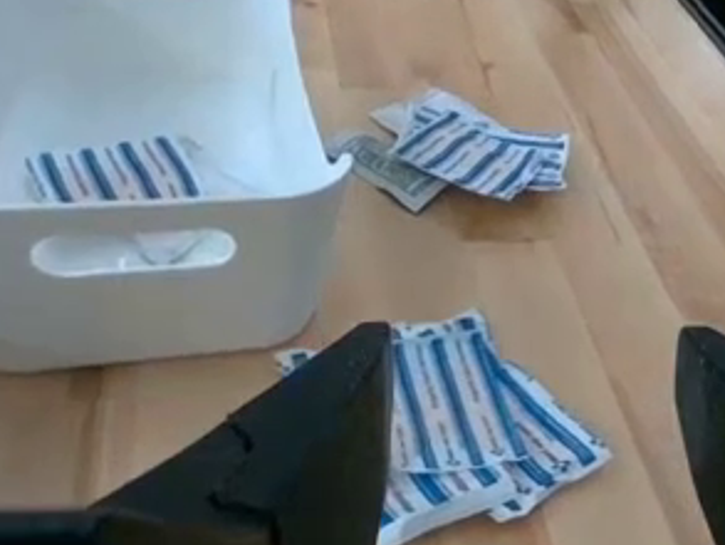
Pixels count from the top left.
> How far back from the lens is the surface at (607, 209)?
39.0 centimetres from the camera.
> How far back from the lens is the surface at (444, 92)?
43.5 centimetres from the camera.
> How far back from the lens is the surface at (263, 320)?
29.3 centimetres from the camera.
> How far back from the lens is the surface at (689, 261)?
36.7 centimetres from the camera.
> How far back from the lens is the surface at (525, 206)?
38.3 centimetres from the camera.
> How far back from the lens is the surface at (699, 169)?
42.2 centimetres from the camera.
